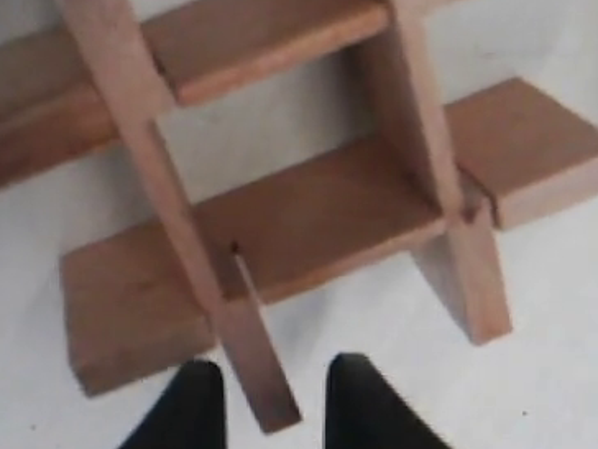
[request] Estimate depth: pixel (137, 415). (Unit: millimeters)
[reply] Approximately 139 millimeters
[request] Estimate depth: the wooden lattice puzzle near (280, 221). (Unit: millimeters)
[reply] Approximately 117 millimeters
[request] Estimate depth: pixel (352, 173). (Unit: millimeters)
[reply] Approximately 120 millimeters
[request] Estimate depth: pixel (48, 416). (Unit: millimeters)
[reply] Approximately 133 millimeters
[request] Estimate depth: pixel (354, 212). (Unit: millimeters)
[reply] Approximately 115 millimeters
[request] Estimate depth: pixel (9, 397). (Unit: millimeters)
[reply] Approximately 128 millimeters
